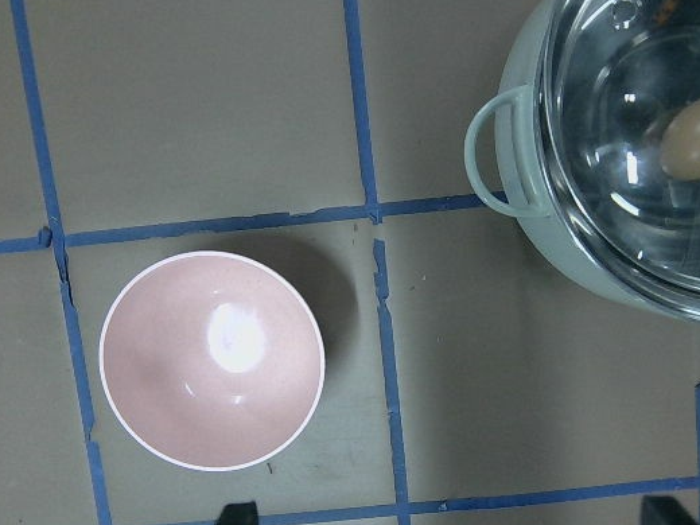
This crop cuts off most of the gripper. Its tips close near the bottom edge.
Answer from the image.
Before grasping the lid @ 687,177, what lateral and vertical alignment move is needed?
a) right: 17.5 centimeters and down: 10.5 centimeters
b) right: 17.5 centimeters and up: 10.5 centimeters
c) left: 17.5 centimeters and down: 10.5 centimeters
d) left: 17.5 centimeters and up: 10.5 centimeters
b) right: 17.5 centimeters and up: 10.5 centimeters

Which way should the end effector shift to line up with the pink bowl @ 212,350, left or right?
a) left
b) right
a) left

Estimate how much forward motion is left before the fingertips come level with the pink bowl @ 212,350.
a) 57.4 centimeters
b) 107.2 centimeters
c) 30.8 centimeters
c) 30.8 centimeters

